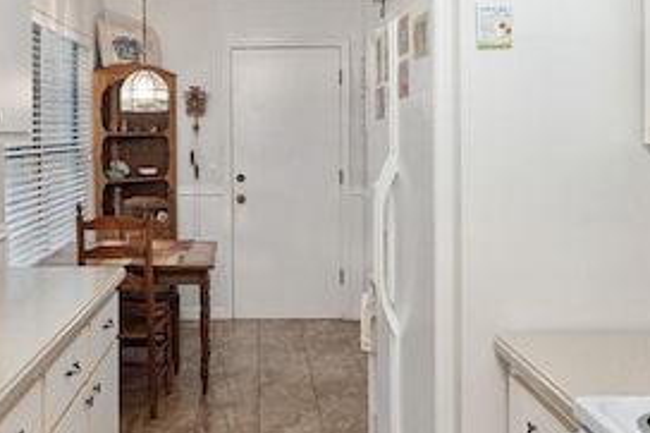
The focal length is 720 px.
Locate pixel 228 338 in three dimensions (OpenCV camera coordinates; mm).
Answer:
(-685, 816, 5090)

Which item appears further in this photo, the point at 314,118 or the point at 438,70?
the point at 314,118

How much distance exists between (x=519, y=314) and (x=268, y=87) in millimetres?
3782

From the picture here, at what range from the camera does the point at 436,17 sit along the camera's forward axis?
1841 millimetres

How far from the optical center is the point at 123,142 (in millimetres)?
5202

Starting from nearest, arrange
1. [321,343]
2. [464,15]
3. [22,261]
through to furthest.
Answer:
[464,15], [22,261], [321,343]

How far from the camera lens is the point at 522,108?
1866 mm

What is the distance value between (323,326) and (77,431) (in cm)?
337

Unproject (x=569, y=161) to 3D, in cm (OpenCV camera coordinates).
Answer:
(61, -15, 189)

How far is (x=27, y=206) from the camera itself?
373 centimetres

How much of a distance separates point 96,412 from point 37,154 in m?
1.98

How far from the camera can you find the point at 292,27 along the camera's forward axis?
5367 mm

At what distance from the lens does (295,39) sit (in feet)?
17.6

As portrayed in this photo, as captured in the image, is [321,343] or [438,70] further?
[321,343]

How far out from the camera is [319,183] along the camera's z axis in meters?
5.52

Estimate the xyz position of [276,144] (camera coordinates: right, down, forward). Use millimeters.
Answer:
(-384, -557, 5451)

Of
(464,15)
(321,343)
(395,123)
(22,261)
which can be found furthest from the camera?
(321,343)

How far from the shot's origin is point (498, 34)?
1.83 meters

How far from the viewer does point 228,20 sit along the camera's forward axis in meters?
5.31

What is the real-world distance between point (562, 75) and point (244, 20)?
3831mm

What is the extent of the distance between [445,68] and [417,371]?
2.89 feet

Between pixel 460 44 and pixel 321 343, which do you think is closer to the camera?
pixel 460 44

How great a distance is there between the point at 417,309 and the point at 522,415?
427mm
